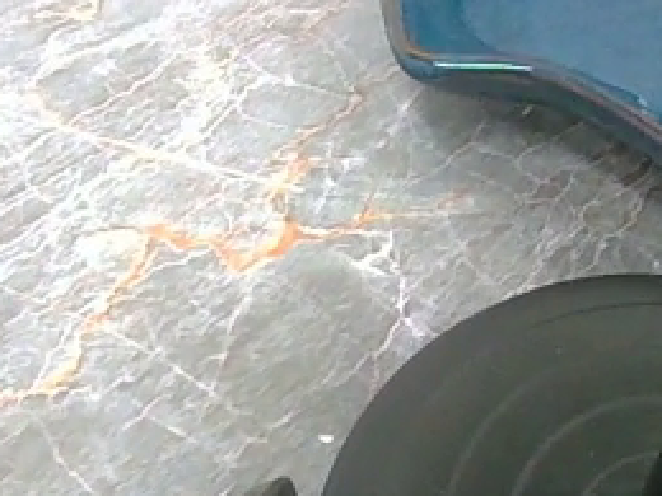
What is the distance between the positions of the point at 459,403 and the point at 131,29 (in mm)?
132

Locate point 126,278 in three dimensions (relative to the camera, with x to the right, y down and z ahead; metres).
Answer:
(-0.039, 0.007, 0.208)

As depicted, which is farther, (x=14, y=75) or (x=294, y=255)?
(x=14, y=75)

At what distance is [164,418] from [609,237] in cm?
9.2

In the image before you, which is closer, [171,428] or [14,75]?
[171,428]

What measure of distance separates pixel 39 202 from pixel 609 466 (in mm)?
132

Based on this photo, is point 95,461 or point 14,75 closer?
point 95,461

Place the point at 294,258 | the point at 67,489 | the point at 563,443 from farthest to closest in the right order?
the point at 294,258
the point at 67,489
the point at 563,443

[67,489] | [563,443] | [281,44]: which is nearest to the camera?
[563,443]

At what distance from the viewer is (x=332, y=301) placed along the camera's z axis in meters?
0.198

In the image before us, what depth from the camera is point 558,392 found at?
6.14 inches

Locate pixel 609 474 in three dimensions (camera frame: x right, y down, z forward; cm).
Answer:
(4.2, 3.4, 14.5)

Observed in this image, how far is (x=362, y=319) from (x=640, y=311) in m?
0.055

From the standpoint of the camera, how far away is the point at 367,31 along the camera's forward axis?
9.41 inches

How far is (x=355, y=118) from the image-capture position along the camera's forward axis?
0.224 m

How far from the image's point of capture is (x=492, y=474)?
0.490 ft

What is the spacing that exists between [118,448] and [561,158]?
0.105 m

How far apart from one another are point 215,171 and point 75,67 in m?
0.046

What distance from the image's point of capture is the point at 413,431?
15.9cm

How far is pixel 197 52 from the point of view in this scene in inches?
9.50

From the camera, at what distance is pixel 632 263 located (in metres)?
0.193

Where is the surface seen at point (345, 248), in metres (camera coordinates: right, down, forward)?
(0.003, 0.000, 0.205)

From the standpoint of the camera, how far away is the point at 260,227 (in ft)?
0.691
